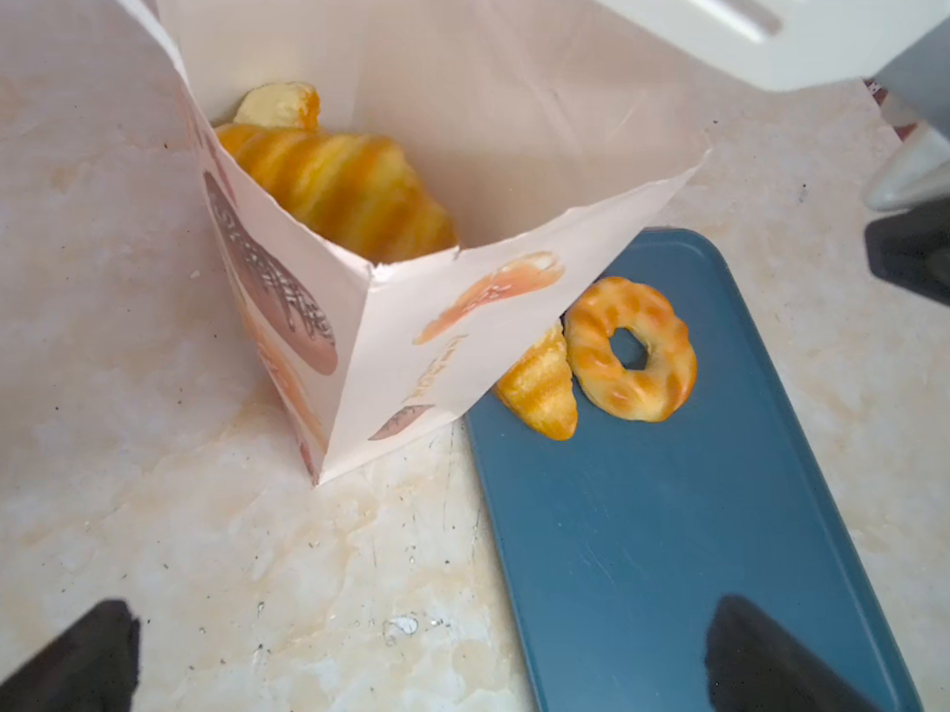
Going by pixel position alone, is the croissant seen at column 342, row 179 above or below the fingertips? above
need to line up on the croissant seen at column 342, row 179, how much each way 1.3in to the left and 0.6in up
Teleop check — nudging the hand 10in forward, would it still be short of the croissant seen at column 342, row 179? no
